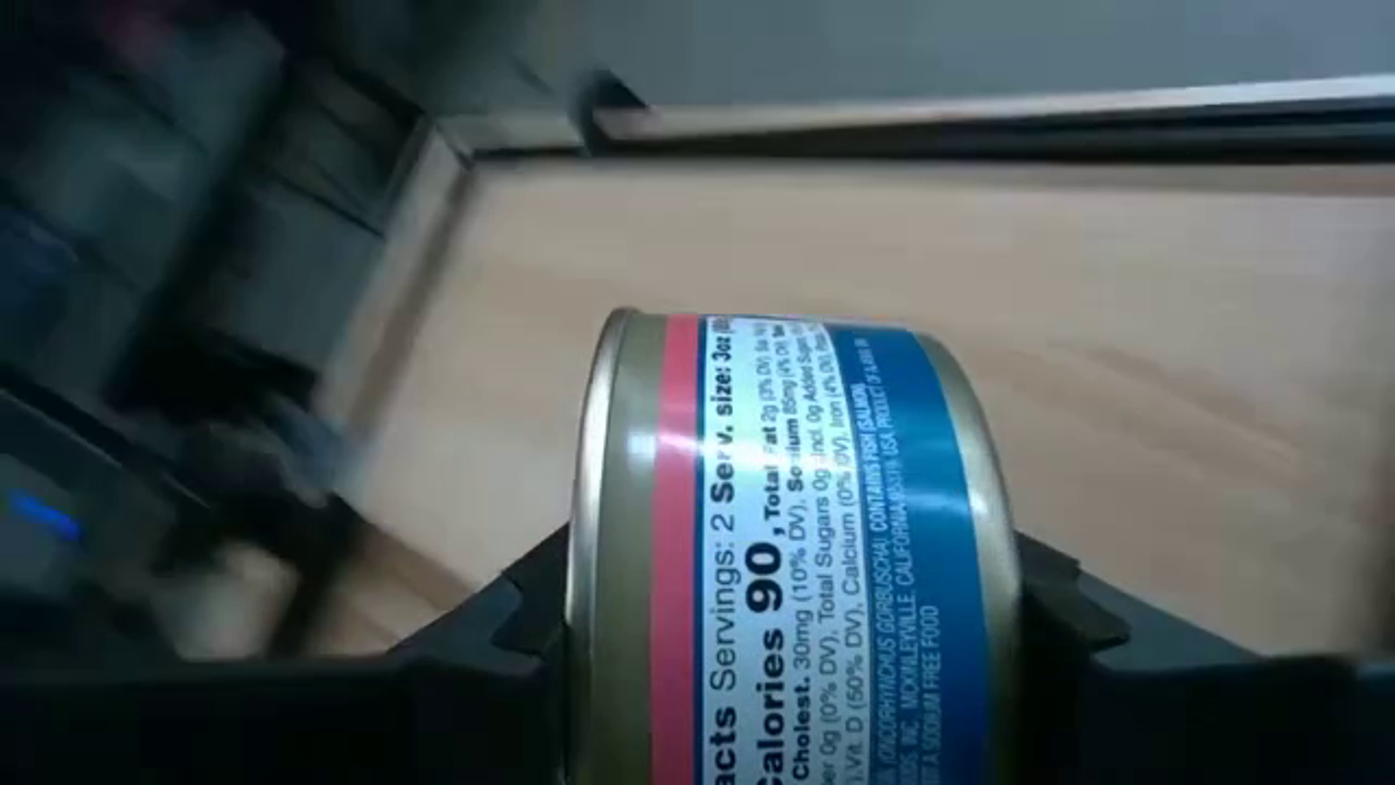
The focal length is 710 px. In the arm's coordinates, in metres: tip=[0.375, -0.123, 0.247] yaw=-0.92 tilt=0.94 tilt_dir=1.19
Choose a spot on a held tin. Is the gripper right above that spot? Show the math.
Held tin: pixel (796, 546)
Where the gripper would land: (777, 515)
Error right in the image ≈ 0.020 m
Error up in the image ≈ -0.013 m
Image right, in the arm's axes = (cos(yaw), sin(yaw)) = (cos(-0.92), sin(-0.92)) = (0.606, -0.796)
Image up, in the arm's axes = (-sin(yaw), cos(yaw)) = (0.796, 0.606)
Move = error right × image right + error up × image up = 0.020 × (0.606, -0.796) + (-0.013) × (0.796, 0.606) = (0.002, -0.024) m
Target = tip + move = (0.375, -0.123) + (0.002, -0.024) = (0.377, -0.147) m
Distance to move = √(0.002² + (-0.024)²) = 0.024 m
Lined up (within 0.02 m)? 0.024 ≥ 0.02, so no
